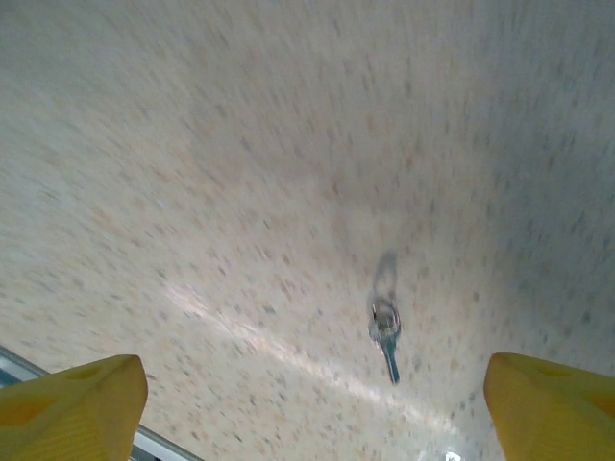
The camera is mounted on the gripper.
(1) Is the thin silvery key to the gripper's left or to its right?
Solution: Right for the thin silvery key.
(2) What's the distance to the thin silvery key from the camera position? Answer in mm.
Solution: It's roughly 186 millimetres from the lens.
